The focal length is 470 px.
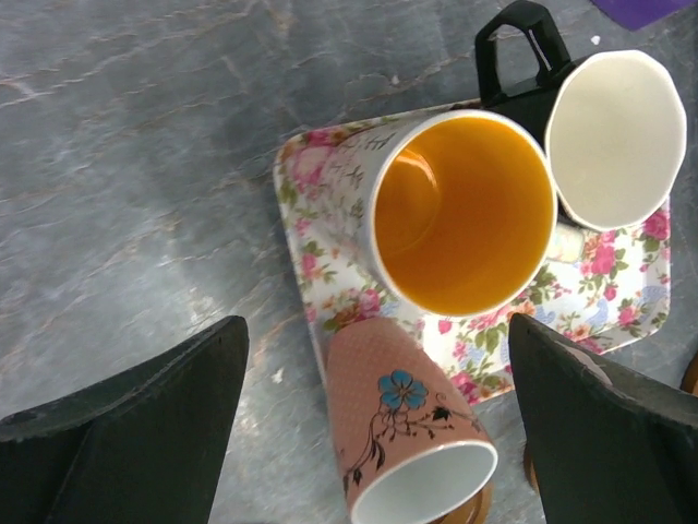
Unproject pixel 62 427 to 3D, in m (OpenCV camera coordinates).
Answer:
(-0.040, 0.023, 0.068)

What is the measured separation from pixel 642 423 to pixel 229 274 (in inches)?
10.03

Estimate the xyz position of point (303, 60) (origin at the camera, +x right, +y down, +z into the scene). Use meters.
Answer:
(-0.026, -0.118, 0.279)

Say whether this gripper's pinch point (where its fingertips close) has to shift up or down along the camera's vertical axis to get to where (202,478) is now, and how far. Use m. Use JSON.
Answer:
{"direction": "down", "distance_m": 0.032}

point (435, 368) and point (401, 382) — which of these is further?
point (435, 368)

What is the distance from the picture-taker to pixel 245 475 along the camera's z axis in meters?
0.327

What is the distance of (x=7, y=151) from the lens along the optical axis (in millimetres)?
252

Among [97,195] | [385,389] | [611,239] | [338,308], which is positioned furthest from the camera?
[611,239]

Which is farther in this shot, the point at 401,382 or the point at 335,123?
the point at 335,123

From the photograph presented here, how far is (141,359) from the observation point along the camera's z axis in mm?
292

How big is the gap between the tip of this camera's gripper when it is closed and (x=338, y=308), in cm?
16.6

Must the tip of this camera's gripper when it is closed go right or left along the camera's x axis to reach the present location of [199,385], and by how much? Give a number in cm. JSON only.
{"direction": "left", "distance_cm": 4.3}

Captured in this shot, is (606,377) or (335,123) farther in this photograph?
(335,123)

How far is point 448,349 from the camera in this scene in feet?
1.127

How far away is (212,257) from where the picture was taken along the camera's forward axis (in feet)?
0.950

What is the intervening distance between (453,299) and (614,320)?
246 mm

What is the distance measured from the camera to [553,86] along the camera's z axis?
20.4 cm

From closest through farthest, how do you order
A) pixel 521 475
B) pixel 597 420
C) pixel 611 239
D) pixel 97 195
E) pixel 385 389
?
pixel 597 420, pixel 385 389, pixel 97 195, pixel 611 239, pixel 521 475

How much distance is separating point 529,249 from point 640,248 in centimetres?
22.8

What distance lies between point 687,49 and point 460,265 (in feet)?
0.931

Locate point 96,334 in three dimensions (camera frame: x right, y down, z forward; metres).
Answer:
(-0.145, 0.042, 0.282)

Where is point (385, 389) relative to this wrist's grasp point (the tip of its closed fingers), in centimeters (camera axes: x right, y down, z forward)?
(1.1, 4.7, 9.6)

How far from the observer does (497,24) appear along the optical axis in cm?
22.1

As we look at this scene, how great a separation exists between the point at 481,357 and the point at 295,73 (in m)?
0.238

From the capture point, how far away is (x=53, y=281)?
10.64 inches

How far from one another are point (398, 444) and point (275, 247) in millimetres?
142

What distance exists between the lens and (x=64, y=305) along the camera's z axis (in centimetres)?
27.4
